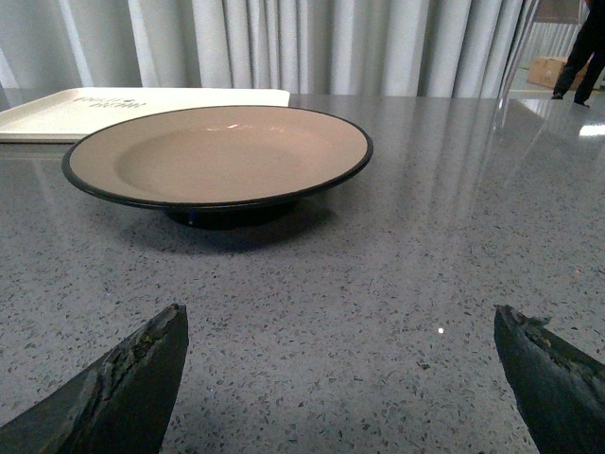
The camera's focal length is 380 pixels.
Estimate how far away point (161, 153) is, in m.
0.328
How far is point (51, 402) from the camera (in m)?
0.065
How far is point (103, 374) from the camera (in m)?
0.072
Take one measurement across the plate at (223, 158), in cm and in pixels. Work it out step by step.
Physical span ≈ 21.1 cm
Opposite edges: (63, 170), (372, 147)
Span in pixels = √((372 - 63)² + (170 - 147)²) = 310 px
